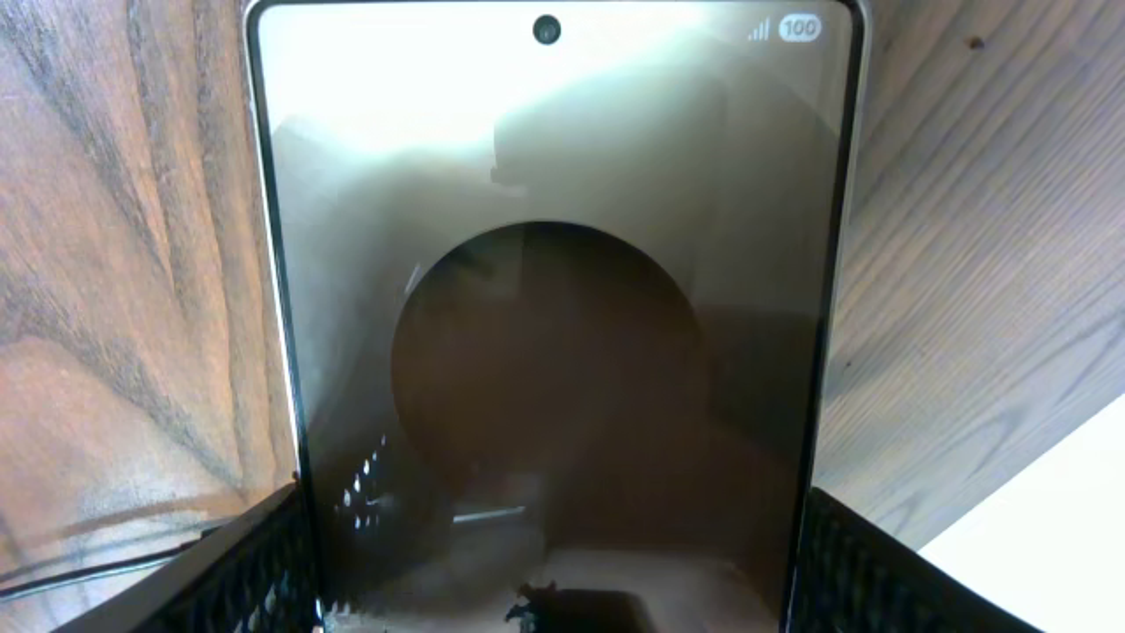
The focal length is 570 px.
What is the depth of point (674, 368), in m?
0.08
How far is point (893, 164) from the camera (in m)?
0.18
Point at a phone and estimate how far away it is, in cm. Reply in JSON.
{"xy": [556, 167], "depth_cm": 7.4}
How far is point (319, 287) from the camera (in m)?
0.08
